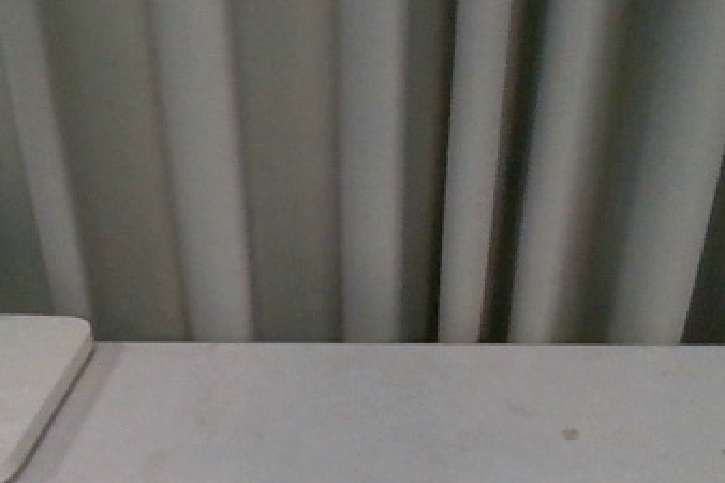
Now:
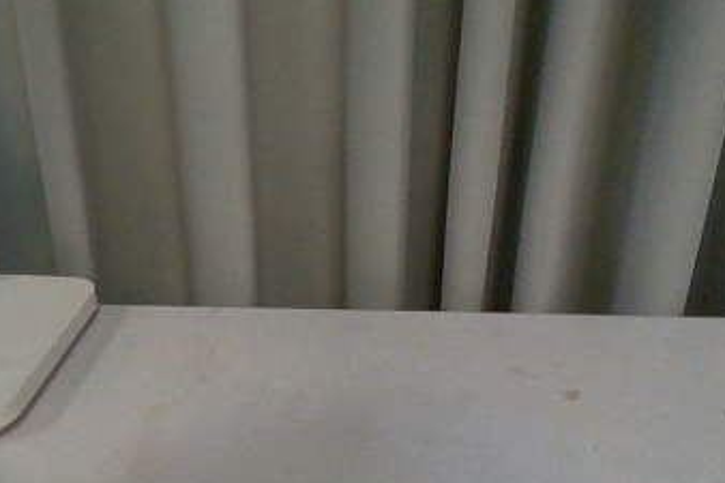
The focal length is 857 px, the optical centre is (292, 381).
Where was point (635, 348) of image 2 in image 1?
[634, 380]
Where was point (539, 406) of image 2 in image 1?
[537, 447]
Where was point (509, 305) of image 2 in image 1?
[507, 333]
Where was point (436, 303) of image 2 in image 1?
[433, 331]
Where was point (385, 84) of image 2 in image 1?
[377, 116]
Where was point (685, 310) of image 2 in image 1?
[684, 334]
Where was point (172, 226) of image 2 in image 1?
[166, 255]
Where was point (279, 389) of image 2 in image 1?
[277, 432]
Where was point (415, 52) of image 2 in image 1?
[407, 82]
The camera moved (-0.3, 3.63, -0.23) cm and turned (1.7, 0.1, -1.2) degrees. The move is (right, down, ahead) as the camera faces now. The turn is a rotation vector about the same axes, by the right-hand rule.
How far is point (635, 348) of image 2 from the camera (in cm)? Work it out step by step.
In image 1: (634, 380)
Lens distortion: small
Without the rotation = (634, 380) rotated by (-1.7, -0.1, 1.2) degrees = (632, 413)
Shift in y = 413 - 348 = 65 px
Pixels from centre = 413 - 381 = 32 px
Depth = (focal length * move down - pixels from centre * move ahead) / shift = (857 * 3.63 - 32 * (-0.23)) / 65 = (3110.91 - (-7.36)) / 65 = 3118.27 / 65 = 48.0 cm
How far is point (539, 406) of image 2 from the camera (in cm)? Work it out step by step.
In image 1: (537, 447)
Lens distortion: small
Without the rotation = (537, 447) rotated by (-1.7, -0.1, 1.2) degrees = (534, 478)
Shift in y = 478 - 406 = 72 px
Pixels from centre = 478 - 381 = 97 px
Depth = (focal length * move down - pixels from centre * move ahead) / shift = (857 * 3.63 - 97 * (-0.23)) / 72 = (3110.91 - (-22.31)) / 72 = 3133.22 / 72 = 43.5 cm
